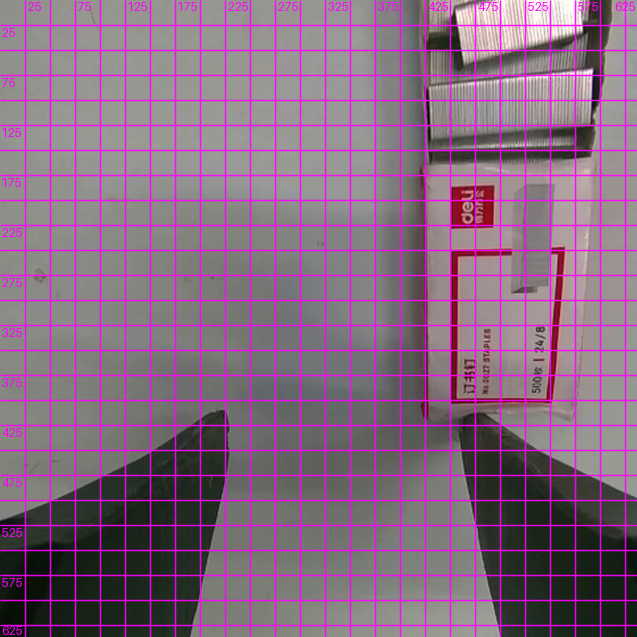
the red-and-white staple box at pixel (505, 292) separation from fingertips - 5 cm
